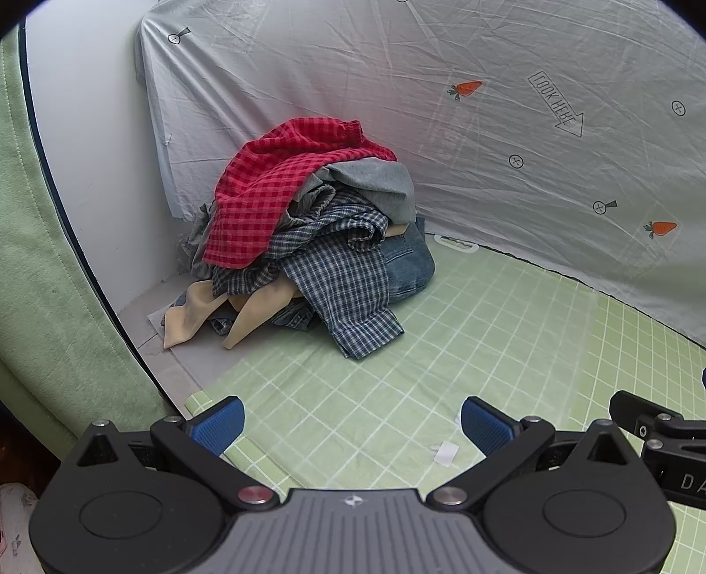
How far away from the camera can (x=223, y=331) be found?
51.2cm

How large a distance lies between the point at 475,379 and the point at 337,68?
0.639m

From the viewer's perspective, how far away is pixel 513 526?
0.151 ft

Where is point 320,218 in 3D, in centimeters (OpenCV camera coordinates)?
(-4.8, -14.4, 45.3)

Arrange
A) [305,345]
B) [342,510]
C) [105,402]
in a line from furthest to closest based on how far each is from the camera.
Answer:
[305,345] > [105,402] > [342,510]

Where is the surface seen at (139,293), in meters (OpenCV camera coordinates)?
(-0.476, -0.059, 0.619)

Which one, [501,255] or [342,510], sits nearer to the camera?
[342,510]

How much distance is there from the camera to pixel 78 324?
281 mm

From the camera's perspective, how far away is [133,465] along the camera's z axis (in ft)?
0.197

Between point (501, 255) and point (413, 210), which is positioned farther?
point (501, 255)

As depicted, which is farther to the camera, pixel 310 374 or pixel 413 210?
pixel 413 210

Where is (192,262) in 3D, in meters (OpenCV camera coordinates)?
(-0.306, -0.110, 0.568)

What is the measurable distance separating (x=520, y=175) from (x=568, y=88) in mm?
218

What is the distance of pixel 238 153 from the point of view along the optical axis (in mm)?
449

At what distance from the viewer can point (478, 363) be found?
44.6cm

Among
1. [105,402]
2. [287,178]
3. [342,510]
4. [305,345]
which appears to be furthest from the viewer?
[305,345]

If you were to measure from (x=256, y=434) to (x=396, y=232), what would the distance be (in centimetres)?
38.0

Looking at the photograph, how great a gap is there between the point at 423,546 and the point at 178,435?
0.229ft

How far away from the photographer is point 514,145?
1.724 feet

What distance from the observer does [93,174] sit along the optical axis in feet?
1.416

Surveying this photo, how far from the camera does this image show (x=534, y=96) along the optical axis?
0.446m

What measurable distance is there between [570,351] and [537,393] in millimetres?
115

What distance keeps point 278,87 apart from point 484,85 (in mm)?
401
